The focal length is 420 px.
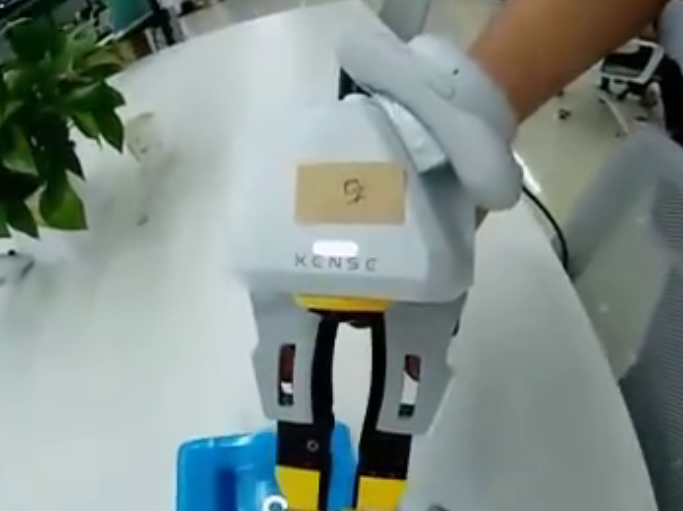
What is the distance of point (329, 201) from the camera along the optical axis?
0.317 ft

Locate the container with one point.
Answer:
(217,480)

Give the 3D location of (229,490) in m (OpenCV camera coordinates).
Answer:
(-0.086, 0.176, 0.270)

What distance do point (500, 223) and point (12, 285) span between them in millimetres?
713

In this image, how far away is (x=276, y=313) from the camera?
0.543 feet

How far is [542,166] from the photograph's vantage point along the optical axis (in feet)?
5.507

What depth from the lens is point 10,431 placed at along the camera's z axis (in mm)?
333

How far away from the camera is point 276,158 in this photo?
0.333ft

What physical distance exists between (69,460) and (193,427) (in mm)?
147

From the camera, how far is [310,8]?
1.371 m

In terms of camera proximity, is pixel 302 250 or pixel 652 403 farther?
pixel 652 403

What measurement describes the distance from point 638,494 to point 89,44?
77.4 centimetres

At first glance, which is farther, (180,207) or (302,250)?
(180,207)

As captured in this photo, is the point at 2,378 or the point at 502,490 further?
the point at 2,378

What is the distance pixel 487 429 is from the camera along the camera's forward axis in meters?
0.278

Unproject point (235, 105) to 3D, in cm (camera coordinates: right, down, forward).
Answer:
(-20.4, -30.3, 76.8)

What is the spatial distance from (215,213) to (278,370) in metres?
0.392

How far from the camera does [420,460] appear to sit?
0.271 metres
